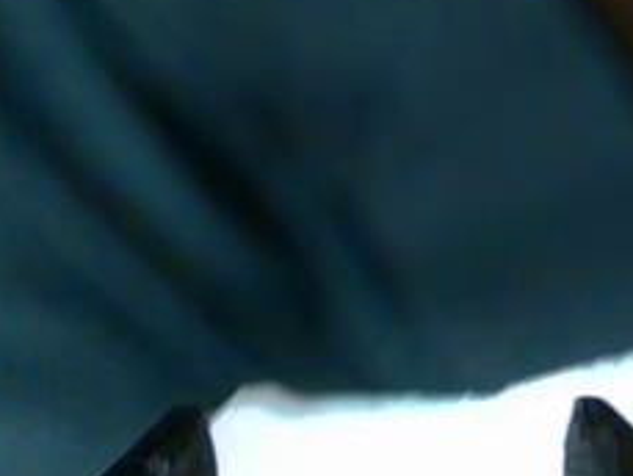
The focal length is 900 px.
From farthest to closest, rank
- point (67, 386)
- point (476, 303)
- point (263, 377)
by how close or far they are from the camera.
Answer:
1. point (67, 386)
2. point (263, 377)
3. point (476, 303)

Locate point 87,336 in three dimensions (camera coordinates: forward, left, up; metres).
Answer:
(0.247, 0.060, -0.025)

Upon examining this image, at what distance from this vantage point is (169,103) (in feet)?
0.688

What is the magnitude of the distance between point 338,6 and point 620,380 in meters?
0.103

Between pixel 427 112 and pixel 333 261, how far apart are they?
0.045 metres

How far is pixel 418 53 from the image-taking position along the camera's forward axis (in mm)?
179

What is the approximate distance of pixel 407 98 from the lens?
0.604 feet

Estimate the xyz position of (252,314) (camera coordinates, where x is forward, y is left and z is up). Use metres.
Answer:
(0.225, 0.015, -0.018)

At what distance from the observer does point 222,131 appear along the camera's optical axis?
20.8 cm

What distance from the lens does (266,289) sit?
220 millimetres

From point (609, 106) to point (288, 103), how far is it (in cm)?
7.0

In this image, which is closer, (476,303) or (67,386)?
(476,303)

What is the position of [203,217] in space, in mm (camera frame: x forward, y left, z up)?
(217, 26, 5)

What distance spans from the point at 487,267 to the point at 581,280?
20 mm

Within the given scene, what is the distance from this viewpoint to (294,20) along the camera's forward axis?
18.6cm

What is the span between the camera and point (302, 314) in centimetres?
22.0

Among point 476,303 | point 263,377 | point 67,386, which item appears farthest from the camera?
point 67,386

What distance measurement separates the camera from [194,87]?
0.205 m

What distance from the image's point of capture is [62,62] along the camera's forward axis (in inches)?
8.55

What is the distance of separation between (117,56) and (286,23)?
0.046 meters

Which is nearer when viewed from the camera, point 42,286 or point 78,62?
point 78,62

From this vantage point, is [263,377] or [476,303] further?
[263,377]
